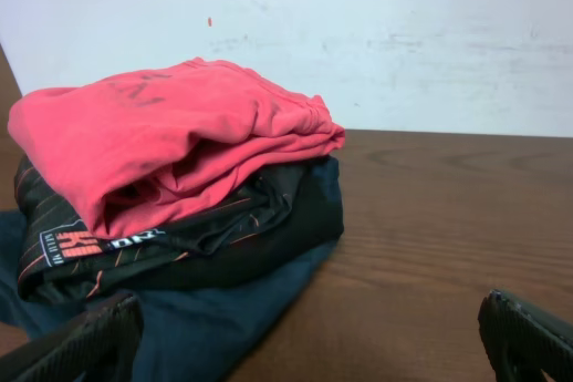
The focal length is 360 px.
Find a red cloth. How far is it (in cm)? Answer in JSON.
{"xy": [144, 143], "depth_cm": 21.4}
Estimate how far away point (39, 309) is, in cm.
20.7
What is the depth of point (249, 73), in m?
0.331
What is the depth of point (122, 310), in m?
0.086
